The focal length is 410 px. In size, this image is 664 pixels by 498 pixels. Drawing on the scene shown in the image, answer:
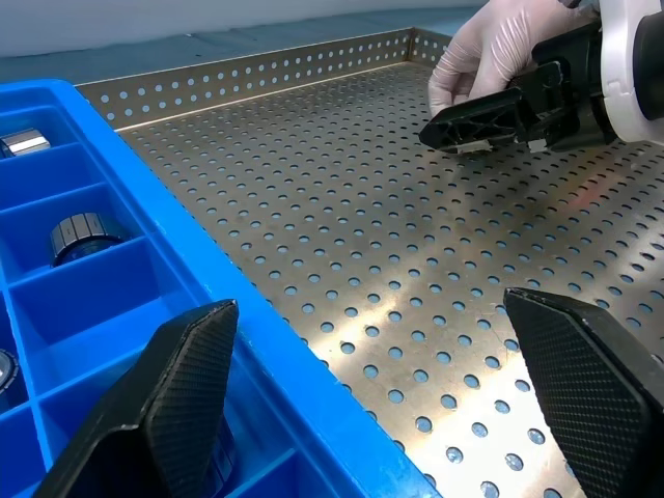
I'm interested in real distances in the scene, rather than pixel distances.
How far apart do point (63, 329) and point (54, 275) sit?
0.03m

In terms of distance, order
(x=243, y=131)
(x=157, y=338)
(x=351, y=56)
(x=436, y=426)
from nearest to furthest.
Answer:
1. (x=157, y=338)
2. (x=436, y=426)
3. (x=243, y=131)
4. (x=351, y=56)

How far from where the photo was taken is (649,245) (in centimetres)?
24.3

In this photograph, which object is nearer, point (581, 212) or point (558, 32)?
point (558, 32)

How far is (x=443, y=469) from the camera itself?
143mm

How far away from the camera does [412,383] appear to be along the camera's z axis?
0.17m

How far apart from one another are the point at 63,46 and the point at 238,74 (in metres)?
0.28

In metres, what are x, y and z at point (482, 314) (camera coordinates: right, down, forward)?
(0.073, 0.030, 0.198)

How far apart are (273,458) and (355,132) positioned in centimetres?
28.1

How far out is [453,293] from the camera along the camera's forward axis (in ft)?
0.69

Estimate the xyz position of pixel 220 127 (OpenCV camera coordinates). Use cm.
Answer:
(-9.7, -10.9, 35.2)

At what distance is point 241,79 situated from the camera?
390mm

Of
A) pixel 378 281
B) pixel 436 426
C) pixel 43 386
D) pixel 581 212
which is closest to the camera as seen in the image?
pixel 43 386

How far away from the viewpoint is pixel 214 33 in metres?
0.58

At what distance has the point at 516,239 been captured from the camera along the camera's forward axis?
24.4 cm

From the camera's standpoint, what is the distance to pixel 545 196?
0.920 ft

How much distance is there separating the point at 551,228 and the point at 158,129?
12.37 inches

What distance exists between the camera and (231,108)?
385 millimetres

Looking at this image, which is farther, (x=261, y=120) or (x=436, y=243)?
(x=261, y=120)

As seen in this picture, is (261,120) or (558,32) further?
(261,120)

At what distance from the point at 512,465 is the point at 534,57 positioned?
19.8cm

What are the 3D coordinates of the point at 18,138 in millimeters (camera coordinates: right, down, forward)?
(-185, -68, 237)

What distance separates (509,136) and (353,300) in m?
0.13
